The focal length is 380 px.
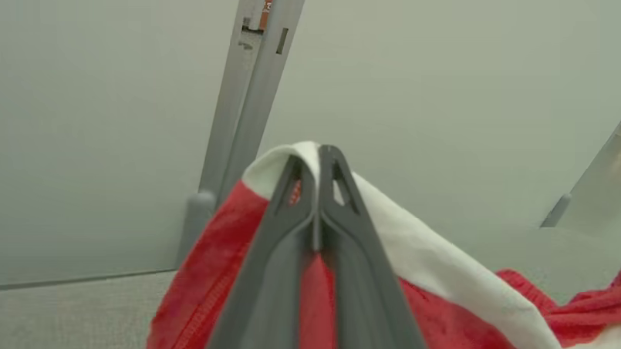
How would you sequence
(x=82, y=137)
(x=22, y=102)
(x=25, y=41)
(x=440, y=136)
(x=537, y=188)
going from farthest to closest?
1. (x=537, y=188)
2. (x=440, y=136)
3. (x=82, y=137)
4. (x=22, y=102)
5. (x=25, y=41)

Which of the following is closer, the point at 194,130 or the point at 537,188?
the point at 194,130

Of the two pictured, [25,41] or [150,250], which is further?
[150,250]

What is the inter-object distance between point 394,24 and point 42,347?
0.516m

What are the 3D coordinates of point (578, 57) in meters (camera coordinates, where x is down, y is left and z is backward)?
(-0.237, -0.542, -0.739)

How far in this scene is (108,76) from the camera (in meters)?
0.413

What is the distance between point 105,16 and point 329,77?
11.45 inches

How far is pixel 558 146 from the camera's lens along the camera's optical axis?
91.3cm

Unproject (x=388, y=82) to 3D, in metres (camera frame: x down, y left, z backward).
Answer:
(-0.146, -0.122, -0.581)

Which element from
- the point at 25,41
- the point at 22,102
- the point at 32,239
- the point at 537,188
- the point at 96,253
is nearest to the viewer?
the point at 25,41

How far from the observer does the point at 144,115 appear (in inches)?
18.05

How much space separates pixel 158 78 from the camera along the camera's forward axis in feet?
1.433

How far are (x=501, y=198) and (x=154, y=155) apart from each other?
818 mm

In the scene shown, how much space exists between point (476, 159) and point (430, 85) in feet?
0.853

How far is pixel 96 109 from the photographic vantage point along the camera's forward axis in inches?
16.94

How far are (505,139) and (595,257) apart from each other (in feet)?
1.125

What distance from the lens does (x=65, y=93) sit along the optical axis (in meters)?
0.406

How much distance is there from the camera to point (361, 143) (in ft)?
2.091

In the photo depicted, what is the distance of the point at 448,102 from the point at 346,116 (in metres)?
0.207

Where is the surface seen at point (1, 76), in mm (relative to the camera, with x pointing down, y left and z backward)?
(-101, 322, -370)

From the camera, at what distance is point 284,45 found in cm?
47.5

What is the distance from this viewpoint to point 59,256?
0.531 meters

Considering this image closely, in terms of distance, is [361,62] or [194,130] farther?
[361,62]
